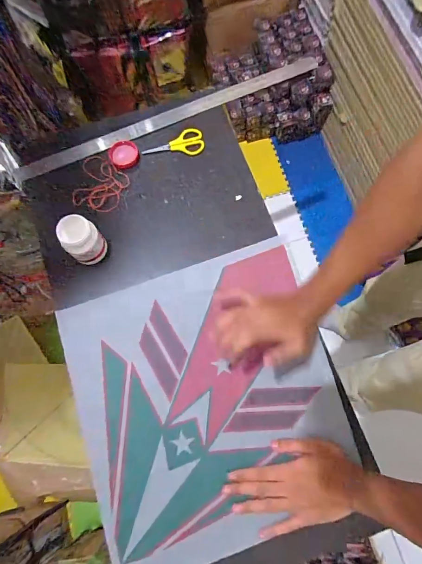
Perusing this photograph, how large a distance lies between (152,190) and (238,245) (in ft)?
0.602

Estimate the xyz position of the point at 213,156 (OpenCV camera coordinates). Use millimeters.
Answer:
(4, -235, 650)

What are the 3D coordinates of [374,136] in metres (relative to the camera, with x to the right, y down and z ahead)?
(0.539, -0.479, 1.142)

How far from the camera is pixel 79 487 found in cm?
116.3

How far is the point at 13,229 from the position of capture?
73.0 centimetres

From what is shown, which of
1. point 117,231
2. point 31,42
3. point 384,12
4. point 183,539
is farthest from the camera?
point 31,42

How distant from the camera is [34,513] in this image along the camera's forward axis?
1.037 meters

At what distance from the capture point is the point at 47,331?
3.824 feet

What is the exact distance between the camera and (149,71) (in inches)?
50.93

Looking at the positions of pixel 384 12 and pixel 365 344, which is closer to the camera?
pixel 384 12

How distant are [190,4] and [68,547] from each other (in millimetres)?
1763

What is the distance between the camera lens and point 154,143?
2.143ft

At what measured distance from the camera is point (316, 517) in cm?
46.9

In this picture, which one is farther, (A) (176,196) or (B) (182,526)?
(A) (176,196)

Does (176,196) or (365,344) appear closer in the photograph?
(176,196)

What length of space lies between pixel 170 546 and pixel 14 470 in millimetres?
940

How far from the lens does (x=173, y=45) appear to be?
1254 millimetres

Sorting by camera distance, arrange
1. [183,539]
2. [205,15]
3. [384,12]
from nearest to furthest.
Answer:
[183,539] → [384,12] → [205,15]

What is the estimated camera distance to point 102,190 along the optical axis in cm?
62.7

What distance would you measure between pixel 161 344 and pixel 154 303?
6.9 cm

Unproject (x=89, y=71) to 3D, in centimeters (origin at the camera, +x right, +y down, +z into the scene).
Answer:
(-43.1, -74.4, 122.3)

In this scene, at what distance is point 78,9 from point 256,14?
0.663m

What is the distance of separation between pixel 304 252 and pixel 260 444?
0.968 metres
